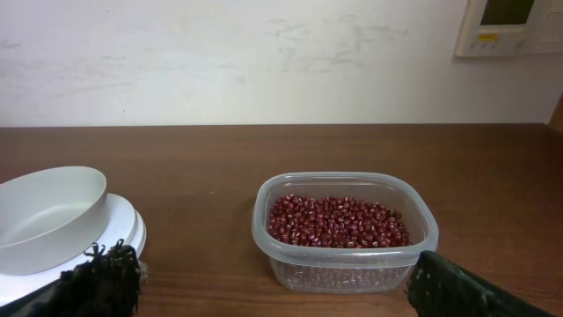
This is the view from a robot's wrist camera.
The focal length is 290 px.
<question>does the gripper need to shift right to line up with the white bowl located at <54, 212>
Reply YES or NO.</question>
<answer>NO</answer>
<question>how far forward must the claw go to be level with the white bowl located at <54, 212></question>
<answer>19.0 cm</answer>
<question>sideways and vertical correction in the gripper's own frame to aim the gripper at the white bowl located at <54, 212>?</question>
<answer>left by 25.4 cm, then down by 11.6 cm</answer>
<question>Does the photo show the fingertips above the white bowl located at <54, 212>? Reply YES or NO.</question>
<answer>NO</answer>
